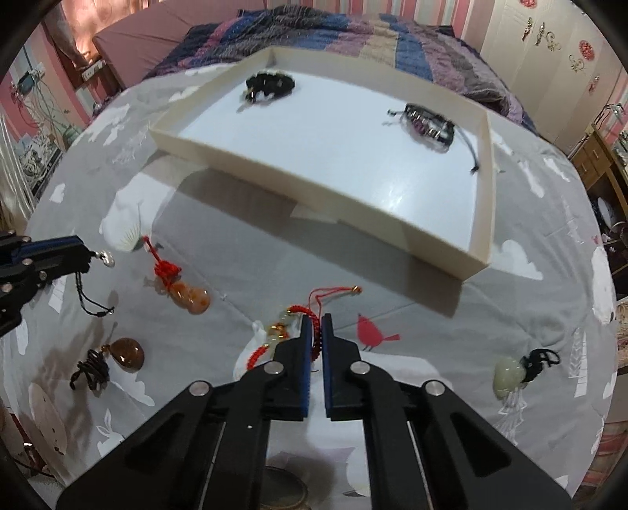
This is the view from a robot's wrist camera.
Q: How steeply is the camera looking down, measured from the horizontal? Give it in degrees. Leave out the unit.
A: 67
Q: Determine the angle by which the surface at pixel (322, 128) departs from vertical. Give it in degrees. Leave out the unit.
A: 90
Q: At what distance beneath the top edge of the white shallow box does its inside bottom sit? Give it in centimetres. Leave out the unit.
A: 3.2
